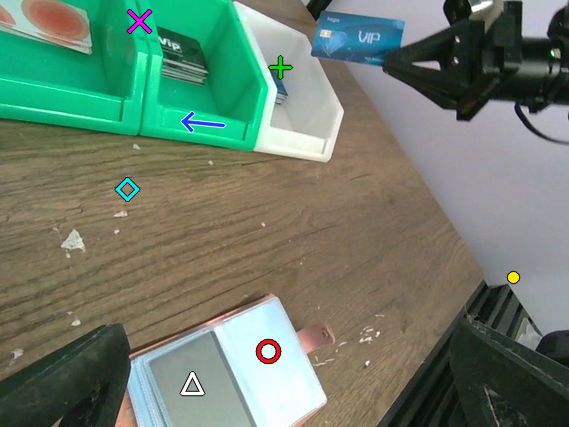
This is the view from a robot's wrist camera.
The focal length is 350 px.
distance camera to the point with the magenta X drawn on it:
290 millimetres
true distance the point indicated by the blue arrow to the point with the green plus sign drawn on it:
250 millimetres
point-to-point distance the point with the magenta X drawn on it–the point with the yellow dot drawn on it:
729 millimetres
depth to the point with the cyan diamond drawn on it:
297 millimetres
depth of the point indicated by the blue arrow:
318 millimetres
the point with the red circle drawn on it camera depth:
280 millimetres
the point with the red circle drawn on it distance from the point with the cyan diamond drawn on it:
180 millimetres
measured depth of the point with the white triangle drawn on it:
238 millimetres
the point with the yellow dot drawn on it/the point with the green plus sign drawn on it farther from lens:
the point with the yellow dot drawn on it
